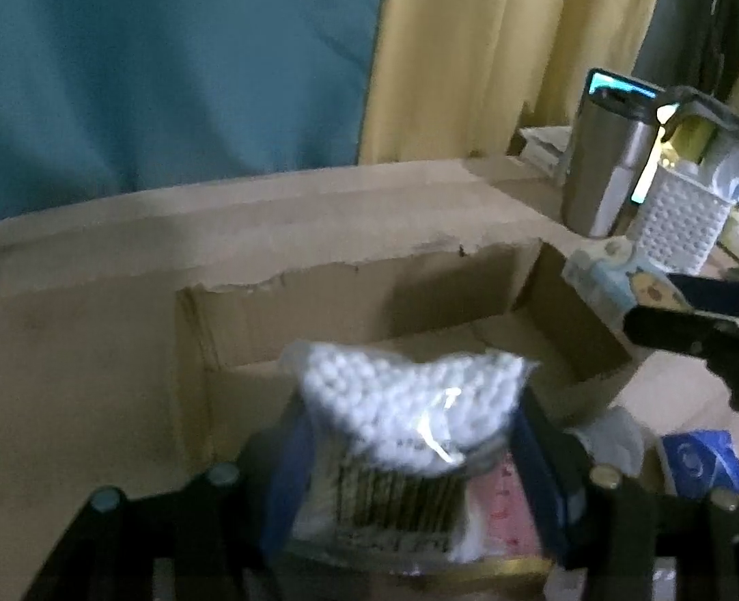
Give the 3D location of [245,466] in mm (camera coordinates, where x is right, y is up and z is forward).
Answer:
(-27, -35, 82)

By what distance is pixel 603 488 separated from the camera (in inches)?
2.62

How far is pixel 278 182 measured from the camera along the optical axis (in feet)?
1.541

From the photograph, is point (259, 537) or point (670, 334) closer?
point (259, 537)

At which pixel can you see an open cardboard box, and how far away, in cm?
(345, 294), 26.4 cm

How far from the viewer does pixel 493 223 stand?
17.08 inches

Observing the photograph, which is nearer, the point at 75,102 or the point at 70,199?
the point at 75,102

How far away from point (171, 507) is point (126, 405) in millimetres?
203

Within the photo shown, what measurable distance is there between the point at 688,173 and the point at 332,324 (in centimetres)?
37.5

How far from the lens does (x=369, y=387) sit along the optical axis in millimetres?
103

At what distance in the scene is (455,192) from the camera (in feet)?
1.579

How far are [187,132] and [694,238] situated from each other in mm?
560

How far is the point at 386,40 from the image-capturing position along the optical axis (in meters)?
0.401

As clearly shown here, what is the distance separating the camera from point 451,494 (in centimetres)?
10.5

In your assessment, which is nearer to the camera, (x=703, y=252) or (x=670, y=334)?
(x=670, y=334)

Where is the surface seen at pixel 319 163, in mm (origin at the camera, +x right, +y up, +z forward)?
(-64, 170, 506)

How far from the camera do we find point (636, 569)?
45 millimetres

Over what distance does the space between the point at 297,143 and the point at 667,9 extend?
0.911 metres

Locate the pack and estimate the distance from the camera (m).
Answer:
[606,272], 0.177 m
